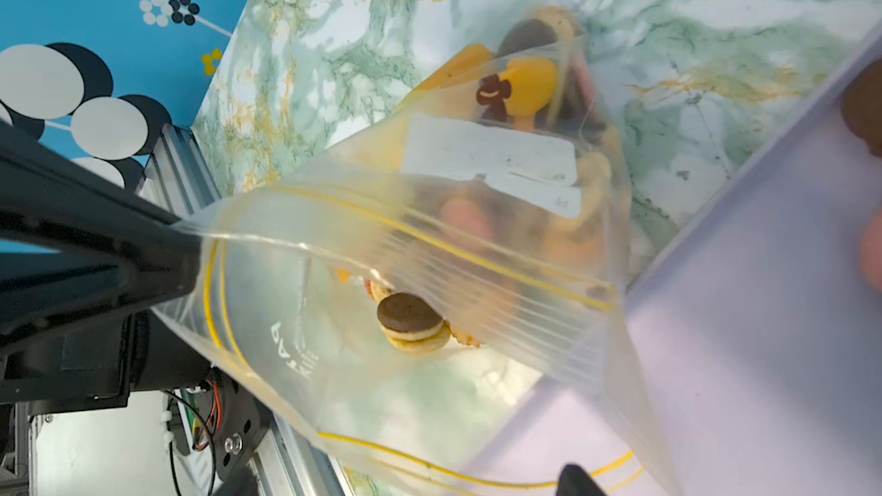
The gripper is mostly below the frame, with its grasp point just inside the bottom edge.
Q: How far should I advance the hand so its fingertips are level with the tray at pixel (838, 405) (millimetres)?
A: 42
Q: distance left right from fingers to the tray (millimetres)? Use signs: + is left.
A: -136
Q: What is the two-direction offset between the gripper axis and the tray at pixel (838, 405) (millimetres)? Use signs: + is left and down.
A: -136, 20
